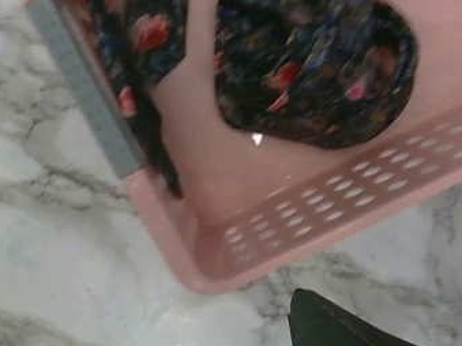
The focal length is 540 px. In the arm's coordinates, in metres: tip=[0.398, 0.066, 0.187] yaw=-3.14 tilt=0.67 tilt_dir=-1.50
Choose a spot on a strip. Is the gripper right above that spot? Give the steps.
Strip: at (146, 32)
Spot straight below the gripper: (148, 238)
Offset right in the image ~ -0.004 m
Offset up in the image ~ 0.096 m
Image right, in the arm's axes = (cos(yaw), sin(yaw)) = (cos(-3.14), sin(-3.14)) = (-1.000, -0.002)
Image up, in the arm's axes = (-sin(yaw), cos(yaw)) = (0.002, -1.000)
Move = offset right * image right + offset up * image up = -0.004 * (-1.000, -0.002) + 0.096 * (0.002, -1.000) = (0.004, -0.096) m
New position = tip + move = (0.398, 0.066) + (0.004, -0.096) = (0.402, -0.030) m
Length of the move = sqrt(0.004**2 + (-0.096)**2) = 0.096 m
Lined up (within 0.02 m)? 0.096 >= 0.02, so no
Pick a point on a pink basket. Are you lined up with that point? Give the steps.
Pink basket: at (367, 194)
Spot straight below the gripper: (148, 238)
Offset right in the image ~ 0.098 m
Offset up in the image ~ 0.017 m
Image right, in the arm's axes = (cos(yaw), sin(yaw)) = (cos(-3.14), sin(-3.14)) = (-1.000, -0.002)
Image up, in the arm's axes = (-sin(yaw), cos(yaw)) = (0.002, -1.000)
Move = offset right * image right + offset up * image up = 0.098 * (-1.000, -0.002) + 0.017 * (0.002, -1.000) = (-0.098, -0.017) m
New position = tip + move = (0.398, 0.066) + (-0.098, -0.017) = (0.300, 0.049) m
Length of the move = sqrt((-0.098)**2 + (-0.017)**2) = 0.099 m
Lined up (within 0.02 m)? 0.099 >= 0.02, so no
